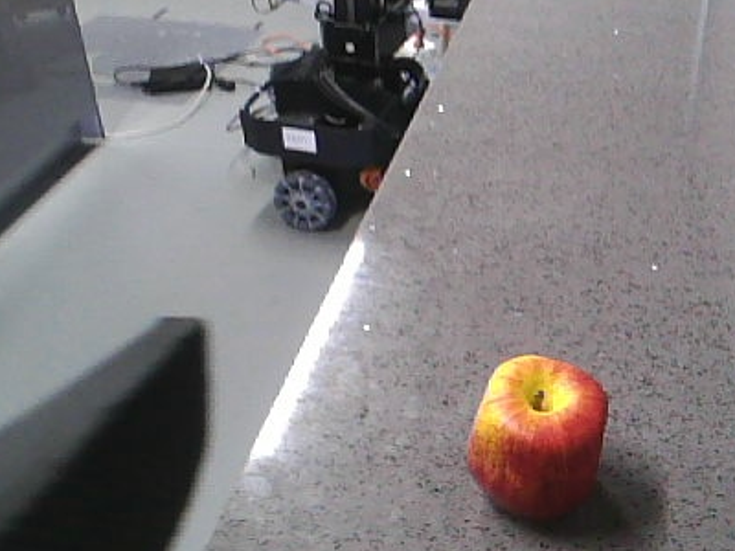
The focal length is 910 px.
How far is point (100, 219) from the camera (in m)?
2.226
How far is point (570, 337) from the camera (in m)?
0.577
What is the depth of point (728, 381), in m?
0.544
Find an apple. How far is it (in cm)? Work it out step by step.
Pixel: (537, 436)
Edges: (522, 517), (551, 358)
Size in pixels = √((551 − 522)² + (517 − 358)²) = 162 px
Actual size ≈ 7.6 cm
Depth = focal length × actual size ÷ size in pixels = 910 × 7.6 ÷ 162 = 42.7 cm
